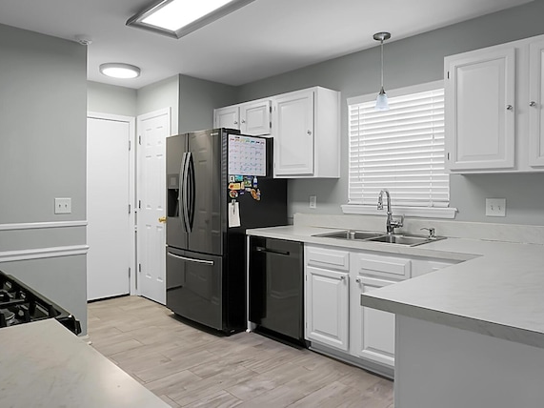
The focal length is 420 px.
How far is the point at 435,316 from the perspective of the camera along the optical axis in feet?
3.97

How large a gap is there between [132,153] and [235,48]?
2.05 metres

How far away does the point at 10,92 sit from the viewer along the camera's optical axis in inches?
121

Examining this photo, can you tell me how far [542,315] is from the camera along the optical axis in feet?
3.84

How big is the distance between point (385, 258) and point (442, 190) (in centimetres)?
79

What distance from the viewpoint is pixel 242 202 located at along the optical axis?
12.0ft

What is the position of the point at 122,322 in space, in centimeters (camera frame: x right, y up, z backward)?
(-141, -112, -397)

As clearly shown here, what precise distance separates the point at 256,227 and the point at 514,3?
8.17ft

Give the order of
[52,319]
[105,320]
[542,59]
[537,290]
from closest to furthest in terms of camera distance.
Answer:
[52,319]
[537,290]
[542,59]
[105,320]

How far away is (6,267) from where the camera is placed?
304 cm

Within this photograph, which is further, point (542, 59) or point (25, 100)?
point (25, 100)

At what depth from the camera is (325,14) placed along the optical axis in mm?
2869

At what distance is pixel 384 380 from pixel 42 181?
113 inches

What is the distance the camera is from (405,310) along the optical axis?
50.6 inches

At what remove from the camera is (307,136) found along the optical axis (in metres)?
3.63

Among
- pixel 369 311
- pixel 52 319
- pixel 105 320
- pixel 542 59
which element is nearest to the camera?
pixel 52 319

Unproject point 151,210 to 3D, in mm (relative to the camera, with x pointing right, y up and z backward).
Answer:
(-1376, -71, -4818)

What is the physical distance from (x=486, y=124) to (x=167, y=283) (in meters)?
3.10

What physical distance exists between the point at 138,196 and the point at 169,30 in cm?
238

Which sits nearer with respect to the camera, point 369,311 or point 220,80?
point 369,311

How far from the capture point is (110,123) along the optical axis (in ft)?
15.6

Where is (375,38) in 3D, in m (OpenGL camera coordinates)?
(0.80, 1.28, -3.26)

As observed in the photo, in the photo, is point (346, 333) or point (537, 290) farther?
point (346, 333)
